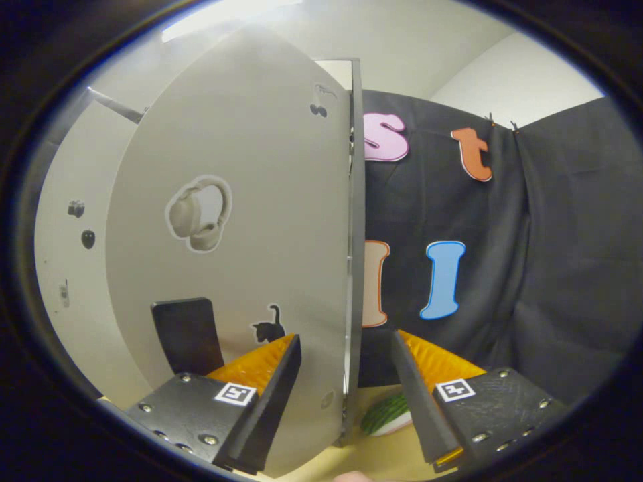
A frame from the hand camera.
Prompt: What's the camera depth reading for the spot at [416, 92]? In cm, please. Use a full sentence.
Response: The camera's distance to the spot at [416, 92] comes out to 150.0cm.

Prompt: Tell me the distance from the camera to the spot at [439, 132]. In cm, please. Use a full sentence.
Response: Relative to the camera, the spot at [439, 132] sits at a depth of 63.7cm.

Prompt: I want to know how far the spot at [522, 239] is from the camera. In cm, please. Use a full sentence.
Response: The z-distance from the camera to the spot at [522, 239] is 60.9cm.

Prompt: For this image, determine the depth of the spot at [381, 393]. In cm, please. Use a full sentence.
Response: From the lens, the spot at [381, 393] is about 59.4cm away.

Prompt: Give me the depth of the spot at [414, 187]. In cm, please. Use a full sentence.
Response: From the lens, the spot at [414, 187] is about 63.8cm away.

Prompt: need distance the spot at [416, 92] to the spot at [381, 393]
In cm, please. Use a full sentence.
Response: As the crow flies, the spot at [416, 92] to the spot at [381, 393] is 263.2cm.

